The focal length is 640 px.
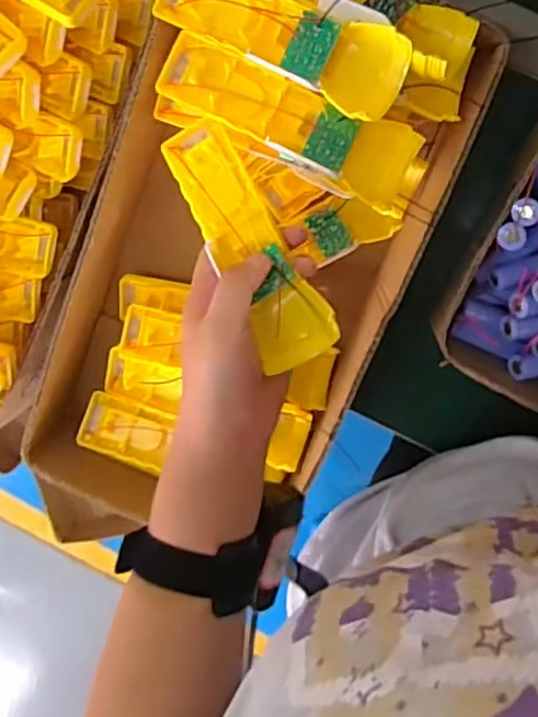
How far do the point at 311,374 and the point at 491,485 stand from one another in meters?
0.148

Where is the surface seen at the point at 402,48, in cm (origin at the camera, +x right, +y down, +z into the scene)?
(7.5, -17.4, 33.0)

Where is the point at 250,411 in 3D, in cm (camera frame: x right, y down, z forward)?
(-1.0, 2.5, 35.8)

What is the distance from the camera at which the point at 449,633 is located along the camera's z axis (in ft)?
0.787

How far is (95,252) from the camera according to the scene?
46.2 cm

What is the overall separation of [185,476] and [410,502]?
0.171 m

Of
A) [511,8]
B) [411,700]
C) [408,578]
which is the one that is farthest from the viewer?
[511,8]

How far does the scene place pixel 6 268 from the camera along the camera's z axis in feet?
1.578

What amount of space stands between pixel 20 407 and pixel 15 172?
0.201m

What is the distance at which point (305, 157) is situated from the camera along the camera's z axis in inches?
14.44

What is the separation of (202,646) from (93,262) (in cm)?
25.7

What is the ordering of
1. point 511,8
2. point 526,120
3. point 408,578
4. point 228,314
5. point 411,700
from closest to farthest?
point 411,700
point 408,578
point 228,314
point 511,8
point 526,120

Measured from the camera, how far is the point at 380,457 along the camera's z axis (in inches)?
26.94

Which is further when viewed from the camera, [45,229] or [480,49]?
[45,229]

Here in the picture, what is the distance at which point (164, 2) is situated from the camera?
37.1 cm

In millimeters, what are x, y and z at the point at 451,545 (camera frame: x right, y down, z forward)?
(77, 75, 289)

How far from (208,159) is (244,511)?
0.684 ft

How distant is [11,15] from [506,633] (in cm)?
41.5

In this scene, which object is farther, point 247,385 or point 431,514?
point 431,514

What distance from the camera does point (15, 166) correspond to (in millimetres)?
442

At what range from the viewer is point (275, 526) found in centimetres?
41.7

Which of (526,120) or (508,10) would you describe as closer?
(508,10)

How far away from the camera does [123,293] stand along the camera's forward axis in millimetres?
501
